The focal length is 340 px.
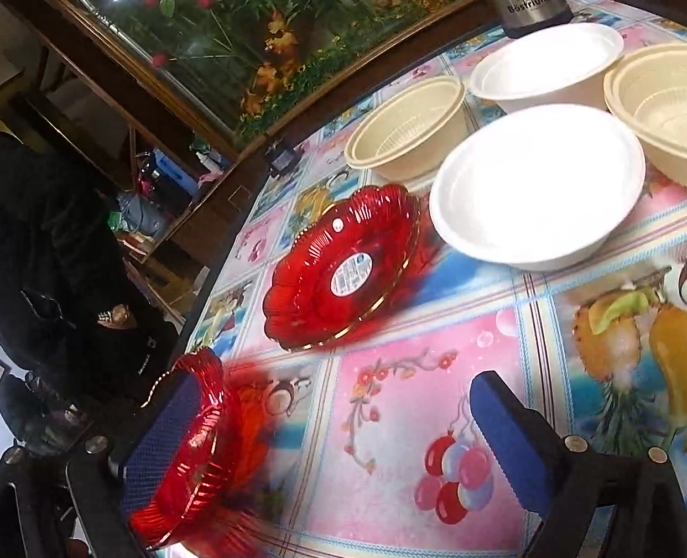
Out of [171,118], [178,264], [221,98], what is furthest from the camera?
[178,264]

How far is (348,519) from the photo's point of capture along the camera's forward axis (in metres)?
0.151

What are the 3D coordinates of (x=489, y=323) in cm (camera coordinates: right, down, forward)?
(8.2, 2.5, 17.7)

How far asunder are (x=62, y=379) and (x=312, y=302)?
60.9cm

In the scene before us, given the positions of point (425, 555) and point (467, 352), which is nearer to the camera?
point (425, 555)

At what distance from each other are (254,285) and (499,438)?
14.69 inches

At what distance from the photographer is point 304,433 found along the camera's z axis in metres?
0.216

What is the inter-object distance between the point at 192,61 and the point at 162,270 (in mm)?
1430

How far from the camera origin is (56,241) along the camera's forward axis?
470mm

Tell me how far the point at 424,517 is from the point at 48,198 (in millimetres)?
716

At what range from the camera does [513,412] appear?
0.082 metres

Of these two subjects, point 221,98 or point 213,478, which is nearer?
point 213,478

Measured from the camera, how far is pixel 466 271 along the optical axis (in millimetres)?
212

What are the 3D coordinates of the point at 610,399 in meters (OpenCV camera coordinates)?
(0.116, 0.052, 0.107)

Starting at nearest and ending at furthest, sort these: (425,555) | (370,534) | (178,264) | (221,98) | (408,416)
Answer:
(425,555), (370,534), (408,416), (221,98), (178,264)

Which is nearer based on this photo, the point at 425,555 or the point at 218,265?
the point at 425,555

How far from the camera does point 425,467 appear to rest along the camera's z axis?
0.148 metres

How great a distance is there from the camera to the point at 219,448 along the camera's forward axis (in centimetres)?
20.3

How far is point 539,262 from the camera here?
13.0cm

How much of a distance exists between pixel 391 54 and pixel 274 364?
1.214 metres

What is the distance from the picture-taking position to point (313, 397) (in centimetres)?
23.3

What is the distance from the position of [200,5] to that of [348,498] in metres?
1.619

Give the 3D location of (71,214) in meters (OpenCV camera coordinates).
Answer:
(-0.505, -0.119, 0.477)
